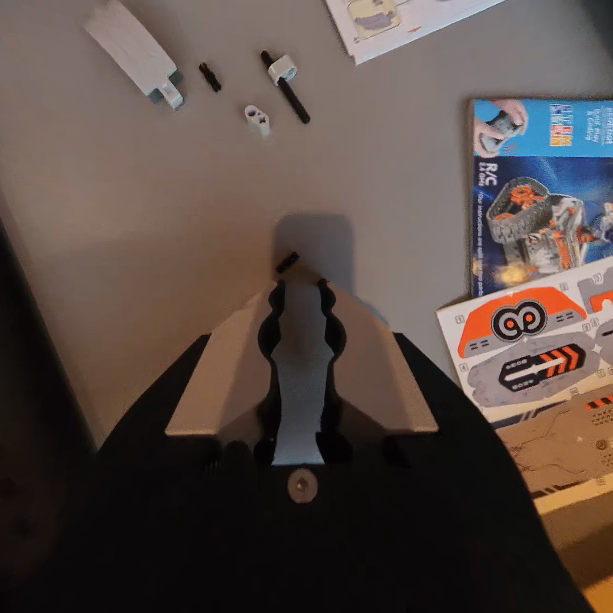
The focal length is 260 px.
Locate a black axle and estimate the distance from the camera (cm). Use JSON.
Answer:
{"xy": [293, 101], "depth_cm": 15.3}

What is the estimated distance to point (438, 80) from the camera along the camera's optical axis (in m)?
0.159

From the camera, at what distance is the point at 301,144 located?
15.7cm

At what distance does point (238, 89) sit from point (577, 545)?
1.107 ft

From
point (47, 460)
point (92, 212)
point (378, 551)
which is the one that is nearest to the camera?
point (378, 551)

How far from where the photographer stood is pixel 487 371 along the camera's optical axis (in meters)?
0.152

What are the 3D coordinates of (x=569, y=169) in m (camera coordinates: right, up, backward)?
(0.158, 0.082, -0.154)

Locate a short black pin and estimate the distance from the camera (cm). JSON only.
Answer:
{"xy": [288, 261], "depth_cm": 15.2}

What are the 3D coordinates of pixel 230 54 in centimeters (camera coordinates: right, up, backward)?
(-4.6, 15.4, -15.7)

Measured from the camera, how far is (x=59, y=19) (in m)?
0.155

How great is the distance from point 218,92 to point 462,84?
15.0cm

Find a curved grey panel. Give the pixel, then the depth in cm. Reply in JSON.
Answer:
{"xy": [132, 49], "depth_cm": 14.2}

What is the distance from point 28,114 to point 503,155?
0.286 m

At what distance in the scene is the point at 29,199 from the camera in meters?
0.153

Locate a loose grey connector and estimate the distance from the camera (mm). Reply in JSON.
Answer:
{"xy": [258, 120], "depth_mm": 149}

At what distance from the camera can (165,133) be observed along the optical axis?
15.6cm

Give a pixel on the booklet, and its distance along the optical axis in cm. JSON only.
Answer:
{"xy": [544, 195], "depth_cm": 15.5}

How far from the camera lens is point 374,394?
2.86 inches

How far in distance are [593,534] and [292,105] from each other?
1.014 ft

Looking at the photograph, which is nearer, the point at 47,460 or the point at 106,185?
the point at 47,460

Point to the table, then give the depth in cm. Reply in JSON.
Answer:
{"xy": [166, 199], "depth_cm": 15.5}

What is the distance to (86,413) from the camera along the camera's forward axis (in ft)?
0.494

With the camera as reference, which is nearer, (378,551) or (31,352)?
(378,551)
